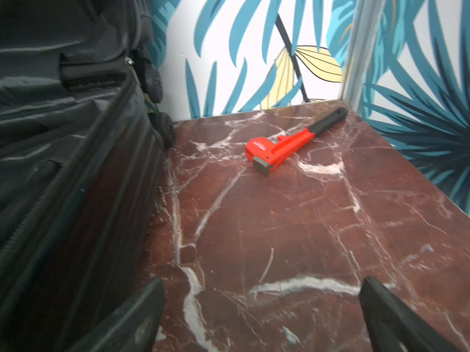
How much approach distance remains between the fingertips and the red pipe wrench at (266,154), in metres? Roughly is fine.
Projected onto the approach axis, the distance from the fingertips to the red pipe wrench at (266,154) comes to 0.20 m.
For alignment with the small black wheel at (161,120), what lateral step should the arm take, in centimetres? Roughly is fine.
The arm's lateral step to align the jaws with the small black wheel at (161,120) is 16 cm to the left.
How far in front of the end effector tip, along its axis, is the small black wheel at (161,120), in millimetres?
The remaining forward travel before the fingers are even with the small black wheel at (161,120) is 247 mm.
